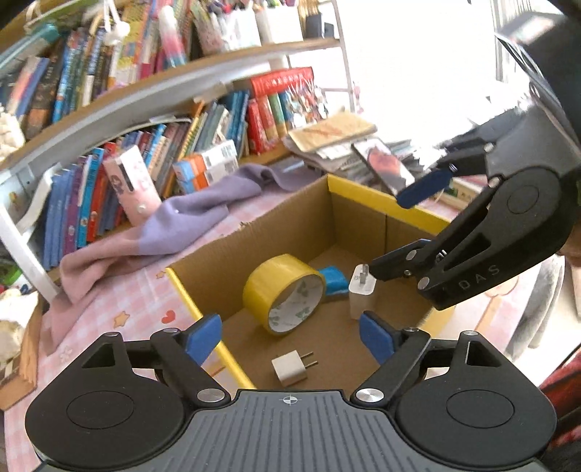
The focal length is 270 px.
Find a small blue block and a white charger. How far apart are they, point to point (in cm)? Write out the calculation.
Small blue block: pixel (332, 278), depth ≈ 33.9 cm
White charger: pixel (361, 291), depth ≈ 28.0 cm
Gap across the image ≈ 2.4 cm
Depth gap = 33.9 - 28.0 = 5.9 cm
Straight-line distance = √(gap across the image² + depth gap²) = √(2.4² + 5.9²) = 6.4 cm
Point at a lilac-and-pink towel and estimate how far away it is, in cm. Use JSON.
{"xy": [174, 225], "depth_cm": 46.9}
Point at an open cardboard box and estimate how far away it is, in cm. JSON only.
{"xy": [254, 232], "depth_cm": 31.9}
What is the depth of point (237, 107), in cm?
61.6
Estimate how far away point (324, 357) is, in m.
0.281
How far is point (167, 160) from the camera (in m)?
0.563
